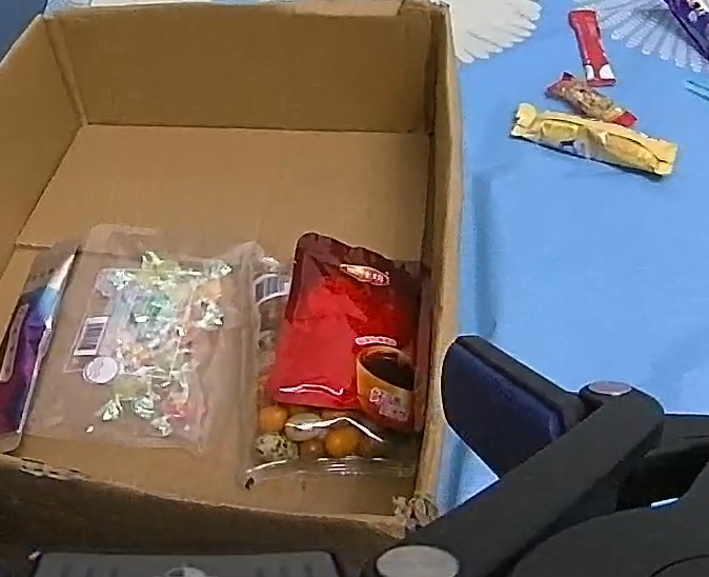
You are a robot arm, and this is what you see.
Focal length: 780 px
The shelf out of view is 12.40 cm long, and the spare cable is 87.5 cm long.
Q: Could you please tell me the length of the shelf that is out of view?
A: The shelf is 12.40 cm long.
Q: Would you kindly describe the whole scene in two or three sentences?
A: A brown cardboard box contains a red pouch, a clear bag of round pieces, a clear bag of shiny wrapped pieces and a purple packet at the left. To the right, red and yellow wrapped items lie on a blue cloth-like surface with white patterns near the top. Black parts of a gripper appear along the bottom and lower right.
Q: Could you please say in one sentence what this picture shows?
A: An open cardboard box holding several packets sits on a blue surface, with a few small wrapped items beside it and black gripper parts in the foreground.
Q: Work out how far the red stick at (591,47) is from the camera's viewpoint.
A: Around 62.2 centimeters
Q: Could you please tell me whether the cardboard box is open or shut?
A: It is open.
